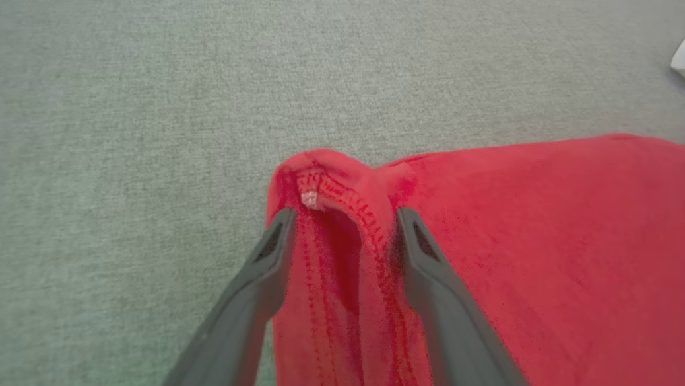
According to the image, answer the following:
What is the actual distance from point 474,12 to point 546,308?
20.3 centimetres

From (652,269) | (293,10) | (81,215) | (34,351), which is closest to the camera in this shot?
(34,351)

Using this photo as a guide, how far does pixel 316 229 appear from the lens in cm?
11.8

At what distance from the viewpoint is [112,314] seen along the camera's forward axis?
3.77 inches

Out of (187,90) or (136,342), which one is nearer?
(136,342)

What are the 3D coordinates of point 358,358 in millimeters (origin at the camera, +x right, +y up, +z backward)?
(6, -54, -102)

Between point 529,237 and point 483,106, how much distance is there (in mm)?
75

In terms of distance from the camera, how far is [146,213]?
0.112m

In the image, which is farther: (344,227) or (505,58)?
(505,58)

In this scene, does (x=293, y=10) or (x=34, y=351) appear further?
(x=293, y=10)

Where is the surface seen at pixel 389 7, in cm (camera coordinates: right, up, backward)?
(3.1, 11.9, -20.9)

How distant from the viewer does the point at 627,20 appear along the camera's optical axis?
10.72 inches

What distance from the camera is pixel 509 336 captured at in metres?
0.112

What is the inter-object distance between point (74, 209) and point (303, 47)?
0.127 metres

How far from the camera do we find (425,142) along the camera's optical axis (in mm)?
150

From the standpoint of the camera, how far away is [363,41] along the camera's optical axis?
18.3 cm

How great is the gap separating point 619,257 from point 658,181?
0.197 ft

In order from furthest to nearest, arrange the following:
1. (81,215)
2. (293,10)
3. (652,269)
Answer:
1. (293,10)
2. (652,269)
3. (81,215)

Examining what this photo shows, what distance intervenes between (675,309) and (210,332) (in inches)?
7.35

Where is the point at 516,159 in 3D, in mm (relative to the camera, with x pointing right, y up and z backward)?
(84, 16, -153)

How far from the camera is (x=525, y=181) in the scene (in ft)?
0.481

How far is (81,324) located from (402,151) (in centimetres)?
13.3

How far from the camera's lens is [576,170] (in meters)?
0.155
